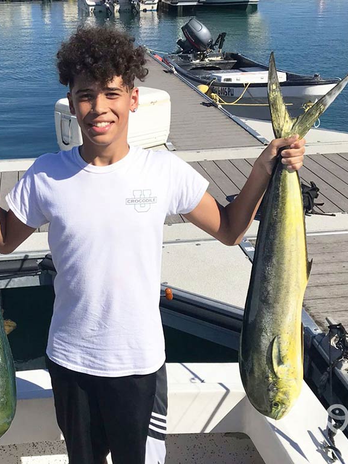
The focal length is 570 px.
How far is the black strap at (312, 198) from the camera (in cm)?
489.1
